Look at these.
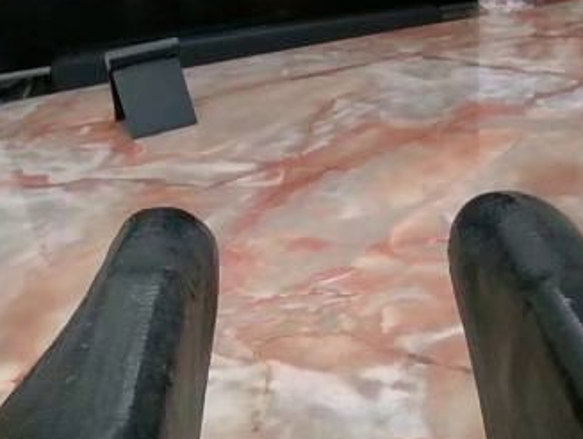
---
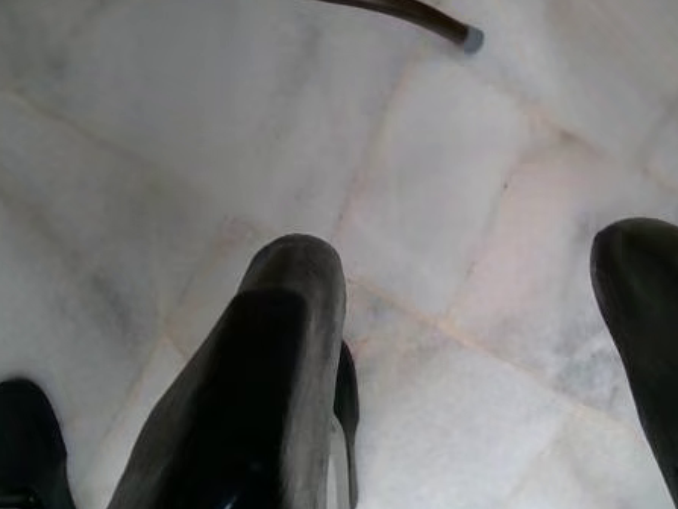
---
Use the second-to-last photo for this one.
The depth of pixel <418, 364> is 329 millimeters.
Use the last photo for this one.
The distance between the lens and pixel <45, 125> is 676 millimeters.
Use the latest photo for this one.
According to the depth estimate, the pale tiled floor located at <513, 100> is 648 millimeters from the camera.
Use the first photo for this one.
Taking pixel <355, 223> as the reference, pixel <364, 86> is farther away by 271 millimeters.
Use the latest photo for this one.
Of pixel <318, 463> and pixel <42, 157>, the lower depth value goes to pixel <318, 463>.
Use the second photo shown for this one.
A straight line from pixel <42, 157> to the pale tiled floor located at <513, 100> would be 510 millimeters long.
